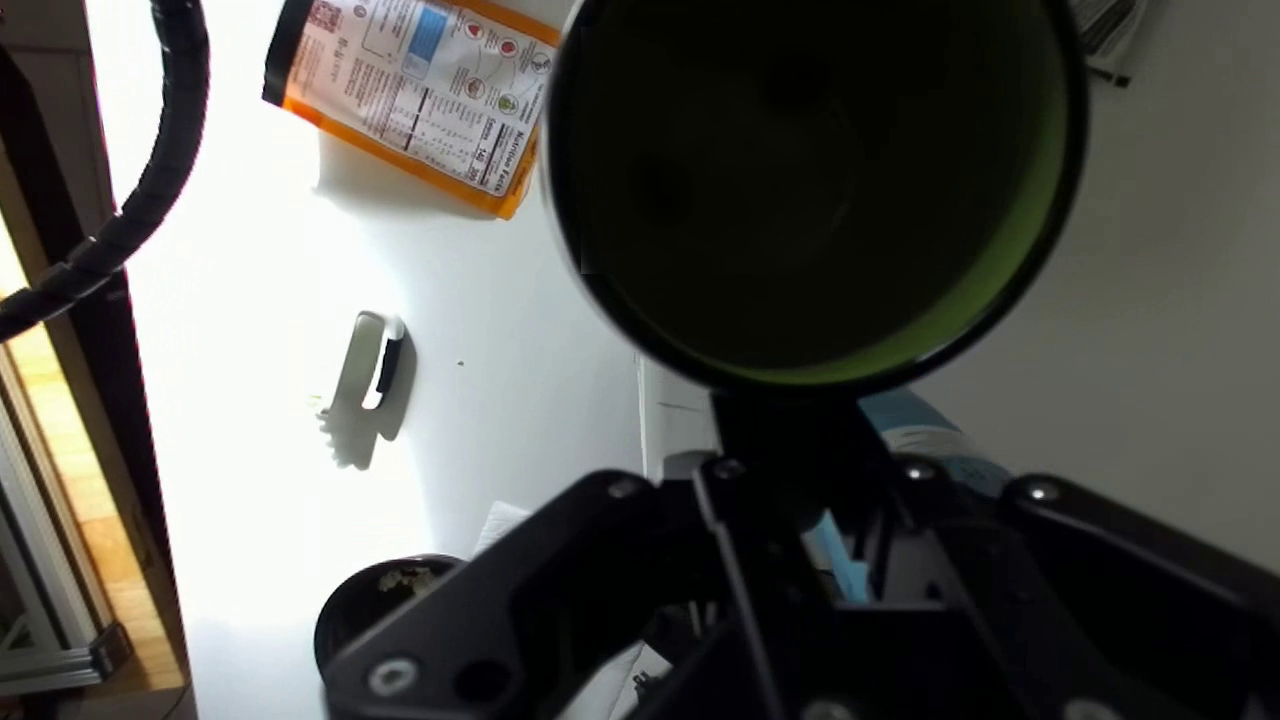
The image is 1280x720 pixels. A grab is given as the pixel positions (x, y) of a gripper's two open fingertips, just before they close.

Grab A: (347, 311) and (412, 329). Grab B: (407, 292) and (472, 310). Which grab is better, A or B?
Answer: A

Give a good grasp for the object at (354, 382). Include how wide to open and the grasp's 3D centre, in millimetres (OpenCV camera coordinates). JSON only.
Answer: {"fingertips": [[311, 358], [401, 385]], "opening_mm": 75, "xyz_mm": [-239, 8, 608]}

